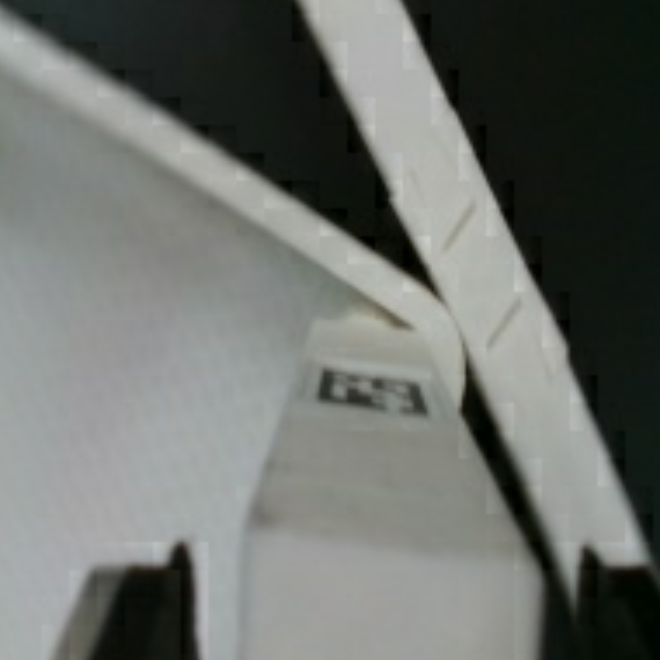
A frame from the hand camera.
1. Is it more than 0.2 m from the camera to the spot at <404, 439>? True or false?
false
